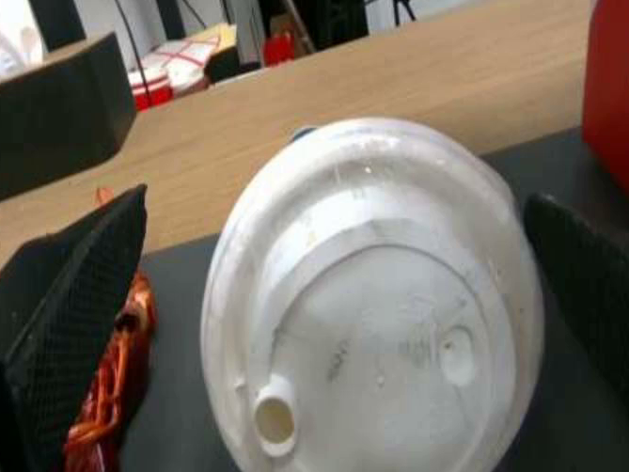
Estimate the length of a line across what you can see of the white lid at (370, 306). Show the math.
Physical span ~ 8.7 cm
Edges: (202, 306), (542, 306)
Apparent span = 542 - 202 = 340 px
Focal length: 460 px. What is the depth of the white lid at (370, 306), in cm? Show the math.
Depth = focal length * physical span / apparent span = 460 * 8.7 / 340 = 11.8 cm
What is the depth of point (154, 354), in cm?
21.6
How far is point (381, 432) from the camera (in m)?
0.113
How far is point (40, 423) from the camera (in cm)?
7.7
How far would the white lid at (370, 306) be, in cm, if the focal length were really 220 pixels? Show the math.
Depth = focal length * physical span / apparent span = 220 * 8.7 / 340 = 5.6 cm
